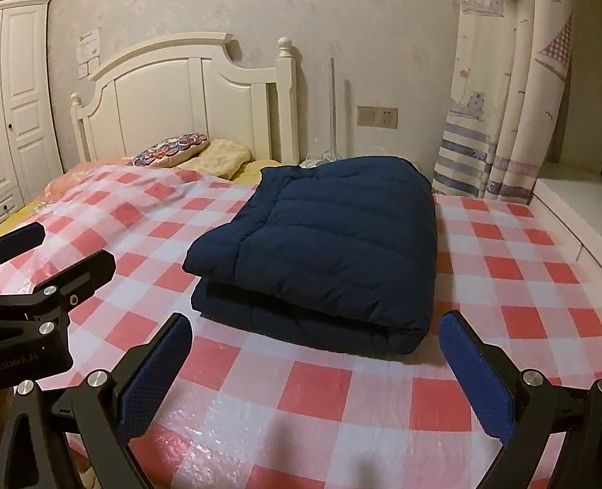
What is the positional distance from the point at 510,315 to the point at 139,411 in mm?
360

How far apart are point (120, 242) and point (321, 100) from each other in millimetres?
990

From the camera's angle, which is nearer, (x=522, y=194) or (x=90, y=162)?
(x=522, y=194)

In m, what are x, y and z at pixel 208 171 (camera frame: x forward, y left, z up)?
(1.052, 0.346, 0.269)

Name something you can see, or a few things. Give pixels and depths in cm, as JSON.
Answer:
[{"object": "folded navy quilted jacket", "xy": [329, 247], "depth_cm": 27.3}]

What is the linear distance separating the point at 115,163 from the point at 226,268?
147.2 cm

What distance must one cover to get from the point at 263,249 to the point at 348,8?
1152mm

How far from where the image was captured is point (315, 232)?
28.8 cm

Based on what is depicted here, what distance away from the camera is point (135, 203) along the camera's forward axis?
1.793ft

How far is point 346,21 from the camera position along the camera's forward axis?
36.94 inches

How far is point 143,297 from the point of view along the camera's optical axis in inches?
14.12

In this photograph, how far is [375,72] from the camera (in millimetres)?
1029

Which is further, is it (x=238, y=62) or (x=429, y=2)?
(x=238, y=62)

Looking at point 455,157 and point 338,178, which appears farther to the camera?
point 455,157

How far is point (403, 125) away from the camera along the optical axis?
1.115 meters

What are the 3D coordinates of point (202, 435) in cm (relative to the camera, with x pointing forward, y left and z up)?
(20.7, 8.6, -16.3)

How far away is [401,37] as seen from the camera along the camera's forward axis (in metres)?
0.922

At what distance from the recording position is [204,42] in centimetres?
105.8
